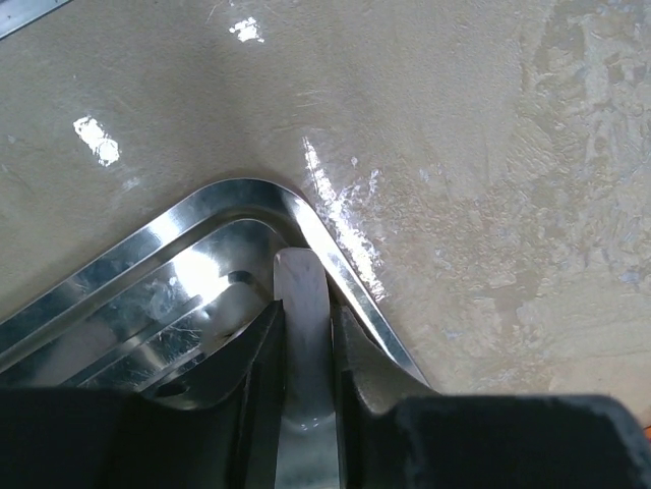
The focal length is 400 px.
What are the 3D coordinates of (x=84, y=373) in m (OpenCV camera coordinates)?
(-0.118, 0.060, 0.187)

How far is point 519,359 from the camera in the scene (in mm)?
247

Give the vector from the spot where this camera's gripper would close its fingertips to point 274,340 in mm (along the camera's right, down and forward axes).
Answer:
(-8, 1, -38)

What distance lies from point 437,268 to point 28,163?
0.19 metres

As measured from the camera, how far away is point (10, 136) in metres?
0.15

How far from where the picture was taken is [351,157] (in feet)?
0.58

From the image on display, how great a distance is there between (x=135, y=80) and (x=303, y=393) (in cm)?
13.0

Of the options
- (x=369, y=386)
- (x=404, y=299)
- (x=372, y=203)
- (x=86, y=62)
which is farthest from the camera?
(x=404, y=299)

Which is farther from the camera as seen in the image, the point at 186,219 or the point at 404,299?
the point at 404,299

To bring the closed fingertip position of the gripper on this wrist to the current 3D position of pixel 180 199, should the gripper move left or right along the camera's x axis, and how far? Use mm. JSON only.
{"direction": "left", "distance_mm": 56}

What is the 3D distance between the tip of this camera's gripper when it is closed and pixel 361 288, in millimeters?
53

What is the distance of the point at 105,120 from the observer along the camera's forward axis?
151 mm

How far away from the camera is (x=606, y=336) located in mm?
256

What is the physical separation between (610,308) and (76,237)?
0.30m

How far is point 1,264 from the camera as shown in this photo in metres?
0.16

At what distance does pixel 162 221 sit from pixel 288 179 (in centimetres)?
5.5

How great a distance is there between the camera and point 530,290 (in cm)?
22.8

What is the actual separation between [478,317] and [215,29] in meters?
0.19

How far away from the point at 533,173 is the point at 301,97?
0.12 m

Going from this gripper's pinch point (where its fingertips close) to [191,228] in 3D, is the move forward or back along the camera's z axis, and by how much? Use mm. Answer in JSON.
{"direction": "forward", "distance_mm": 22}

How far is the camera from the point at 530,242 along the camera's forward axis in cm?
21.5

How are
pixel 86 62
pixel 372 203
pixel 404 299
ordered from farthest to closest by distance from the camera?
pixel 404 299
pixel 372 203
pixel 86 62

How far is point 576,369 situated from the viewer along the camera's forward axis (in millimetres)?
263

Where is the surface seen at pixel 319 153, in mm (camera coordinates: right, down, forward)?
(-5, -41, 173)

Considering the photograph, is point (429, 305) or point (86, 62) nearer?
point (86, 62)

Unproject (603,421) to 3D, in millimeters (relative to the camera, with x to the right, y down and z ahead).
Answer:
(23, 14, 33)
